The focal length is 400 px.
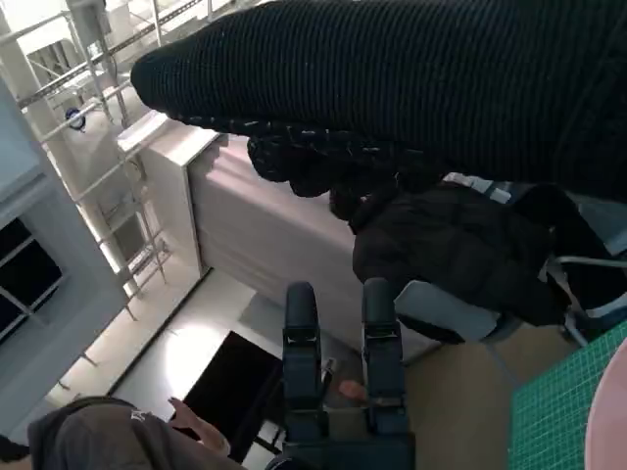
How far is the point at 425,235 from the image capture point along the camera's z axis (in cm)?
105.3

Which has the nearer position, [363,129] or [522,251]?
[363,129]

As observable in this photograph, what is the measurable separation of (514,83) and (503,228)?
3.595 ft

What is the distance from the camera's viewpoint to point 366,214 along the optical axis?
1.169 m

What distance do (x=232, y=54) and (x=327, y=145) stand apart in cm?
2.6

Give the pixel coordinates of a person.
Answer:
(119, 435)

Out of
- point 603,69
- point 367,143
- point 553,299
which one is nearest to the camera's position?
point 603,69

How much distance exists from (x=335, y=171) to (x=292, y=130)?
0.045 metres

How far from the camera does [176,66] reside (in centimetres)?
8.2

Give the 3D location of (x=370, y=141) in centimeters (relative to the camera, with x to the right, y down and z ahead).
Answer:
(1.1, -1.7, 7.4)

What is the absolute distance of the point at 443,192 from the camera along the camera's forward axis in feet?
3.746

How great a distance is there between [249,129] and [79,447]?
0.584 m

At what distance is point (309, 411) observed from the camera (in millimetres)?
208

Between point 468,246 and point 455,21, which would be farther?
point 468,246

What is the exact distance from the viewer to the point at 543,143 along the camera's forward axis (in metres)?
0.061

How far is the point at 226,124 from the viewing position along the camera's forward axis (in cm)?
8.5

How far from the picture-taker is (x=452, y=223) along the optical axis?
3.476 ft

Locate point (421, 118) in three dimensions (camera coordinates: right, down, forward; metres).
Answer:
(0.019, -0.020, 0.067)
